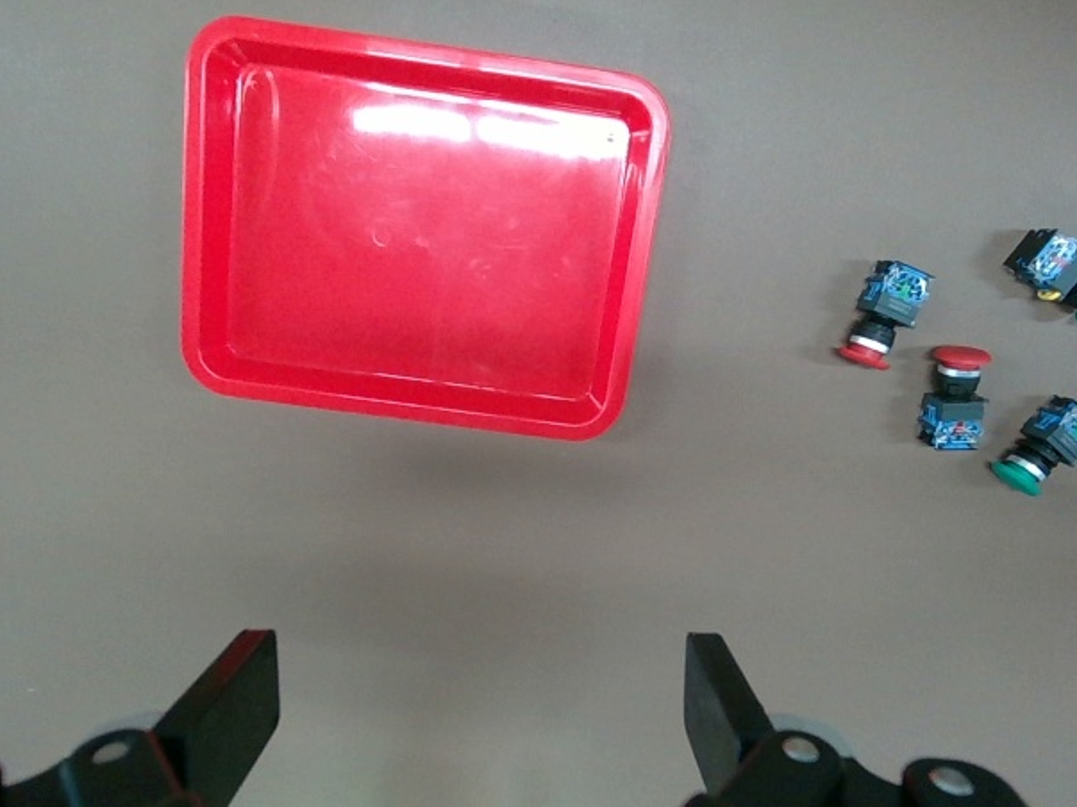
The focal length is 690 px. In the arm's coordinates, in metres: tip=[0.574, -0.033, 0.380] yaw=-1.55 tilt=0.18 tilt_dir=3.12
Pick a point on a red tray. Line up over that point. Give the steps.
Red tray: pixel (415, 234)
Going straight down, the gripper lands at: (516, 335)
Offset right in the image ≈ -0.073 m
Offset up in the image ≈ 0.079 m
Image right, in the arm's axes = (cos(yaw), sin(yaw)) = (cos(-1.55), sin(-1.55)) = (0.021, -1.000)
Image up, in the arm's axes = (-sin(yaw), cos(yaw)) = (1.000, 0.021)
Move = offset right * image right + offset up * image up = -0.073 * (0.021, -1.000) + 0.079 * (1.000, 0.021) = (0.077, 0.075) m
Goal = tip + move = (0.574, -0.033) + (0.077, 0.075) = (0.651, 0.042) m
Distance to move = sqrt(0.077^2 + 0.075^2) = 0.107 m
Lined up already (within 0.02 m)? 0.107 >= 0.02, so no
